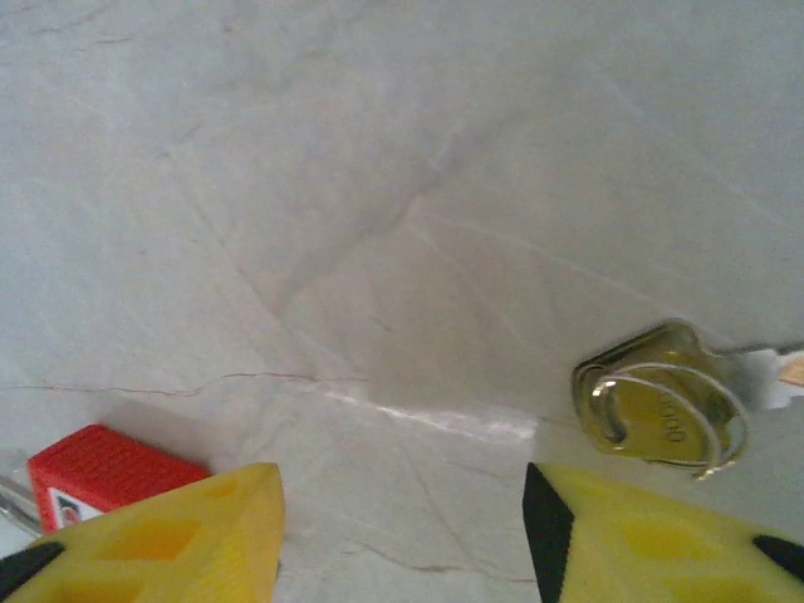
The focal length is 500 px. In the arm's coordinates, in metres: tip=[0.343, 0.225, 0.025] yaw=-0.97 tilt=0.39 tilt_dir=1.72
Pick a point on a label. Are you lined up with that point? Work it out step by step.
Label: pixel (70, 511)
Going straight down, the gripper lands at: (426, 449)
Offset right in the image ~ -0.092 m
Offset up in the image ~ -0.029 m
Image right, in the arm's axes = (cos(yaw), sin(yaw)) = (cos(-0.97), sin(-0.97)) = (0.565, -0.825)
Image up, in the arm's axes = (-sin(yaw), cos(yaw)) = (0.825, 0.565)
Move = offset right * image right + offset up * image up = -0.092 * (0.565, -0.825) + (-0.029) * (0.825, 0.565) = (-0.076, 0.060) m
New position = tip + move = (0.343, 0.225) + (-0.076, 0.060) = (0.267, 0.285) m
Distance to move = sqrt((-0.076)**2 + 0.060**2) = 0.097 m
Lined up (within 0.02 m)? 0.097 >= 0.02, so no
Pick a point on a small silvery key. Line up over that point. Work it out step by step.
Small silvery key: pixel (666, 401)
Going straight down, the gripper lands at: (426, 449)
Offset right in the image ~ 0.044 m
Offset up in the image ~ 0.020 m
Image right, in the arm's axes = (cos(yaw), sin(yaw)) = (cos(-0.97), sin(-0.97)) = (0.565, -0.825)
Image up, in the arm's axes = (-sin(yaw), cos(yaw)) = (0.825, 0.565)
Move = offset right * image right + offset up * image up = 0.044 * (0.565, -0.825) + 0.020 * (0.825, 0.565) = (0.041, -0.025) m
New position = tip + move = (0.343, 0.225) + (0.041, -0.025) = (0.384, 0.200) m
Distance to move = sqrt(0.041**2 + (-0.025)**2) = 0.048 m
Already lined up (within 0.02 m)? 0.048 >= 0.02, so no
